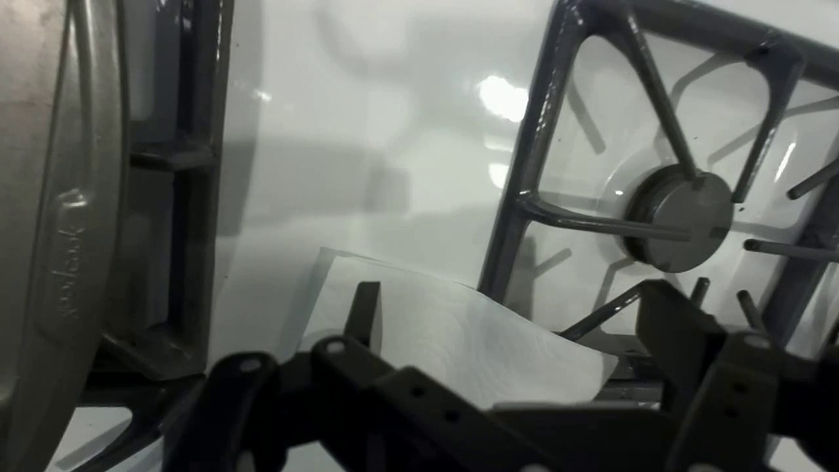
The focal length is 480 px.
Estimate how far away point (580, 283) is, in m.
0.34
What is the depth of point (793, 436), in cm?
11.6
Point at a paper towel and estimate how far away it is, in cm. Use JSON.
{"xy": [446, 335], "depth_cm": 28.3}
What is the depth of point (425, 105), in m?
0.24
